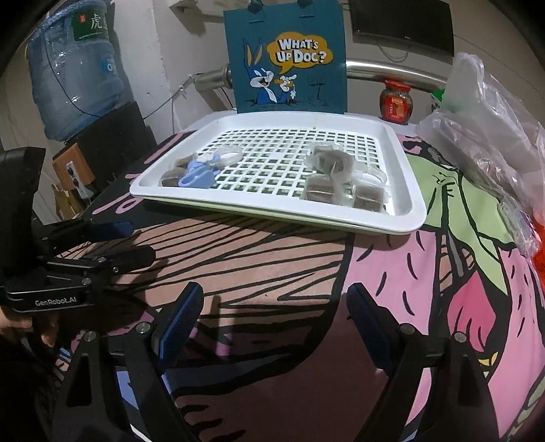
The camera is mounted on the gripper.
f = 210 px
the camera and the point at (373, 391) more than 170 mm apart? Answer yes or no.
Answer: no
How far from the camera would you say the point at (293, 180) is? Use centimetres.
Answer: about 21.6 cm
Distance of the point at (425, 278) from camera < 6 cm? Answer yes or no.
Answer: no
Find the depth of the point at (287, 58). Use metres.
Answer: about 0.343 m
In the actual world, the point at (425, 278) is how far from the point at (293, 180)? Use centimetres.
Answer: about 15.9 cm
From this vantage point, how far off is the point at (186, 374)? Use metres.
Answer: about 0.103 m
